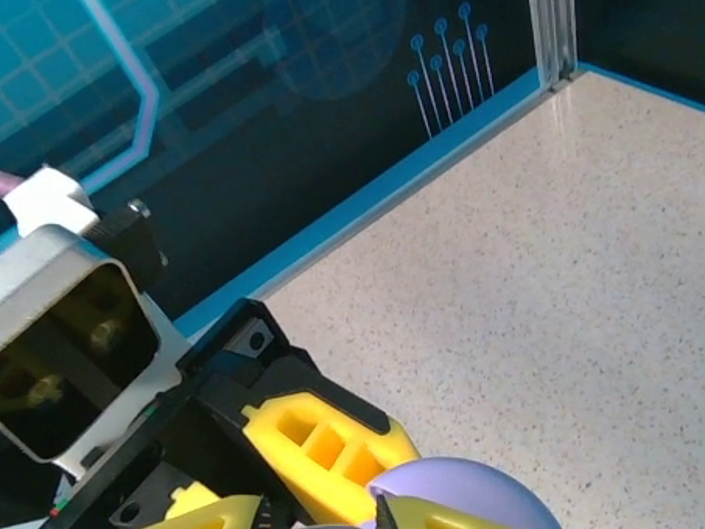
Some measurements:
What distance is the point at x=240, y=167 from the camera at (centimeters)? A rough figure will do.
73
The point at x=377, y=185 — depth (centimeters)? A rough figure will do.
83
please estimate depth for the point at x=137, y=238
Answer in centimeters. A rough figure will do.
15
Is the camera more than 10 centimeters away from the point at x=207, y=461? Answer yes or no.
yes
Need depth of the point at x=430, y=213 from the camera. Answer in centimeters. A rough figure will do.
75
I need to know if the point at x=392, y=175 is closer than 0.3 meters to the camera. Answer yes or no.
no
